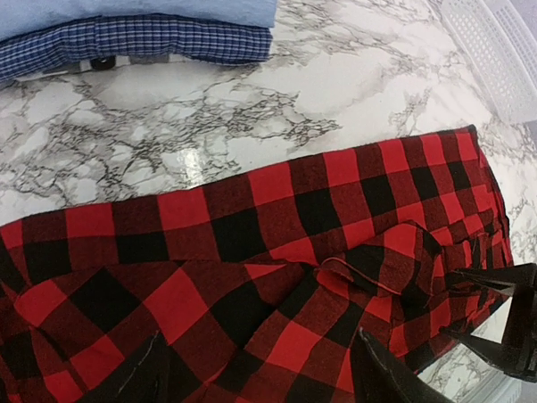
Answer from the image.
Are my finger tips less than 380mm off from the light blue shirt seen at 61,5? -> Yes.
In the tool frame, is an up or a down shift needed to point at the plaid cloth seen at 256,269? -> Down.
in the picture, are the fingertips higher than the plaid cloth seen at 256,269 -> No.
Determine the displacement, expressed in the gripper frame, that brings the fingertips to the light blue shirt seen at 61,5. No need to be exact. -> 15cm left, 15cm up, 15cm forward.
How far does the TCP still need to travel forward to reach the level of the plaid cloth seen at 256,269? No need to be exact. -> Approx. 11cm.
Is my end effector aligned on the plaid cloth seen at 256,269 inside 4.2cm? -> No.
